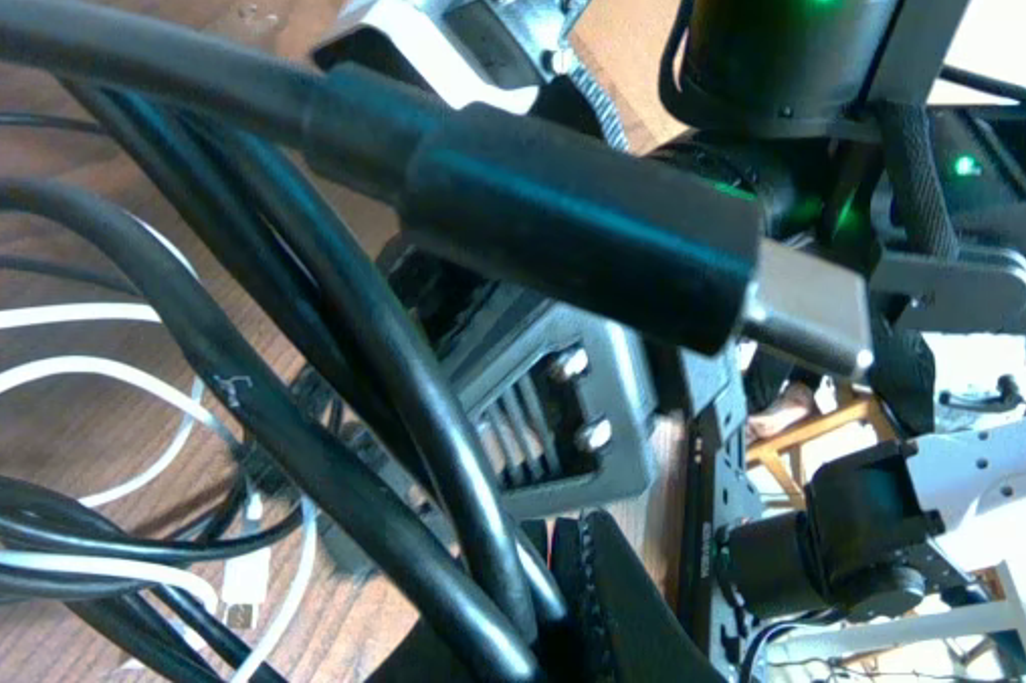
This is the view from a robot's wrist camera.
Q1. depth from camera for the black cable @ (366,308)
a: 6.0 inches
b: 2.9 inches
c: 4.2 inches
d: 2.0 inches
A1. b

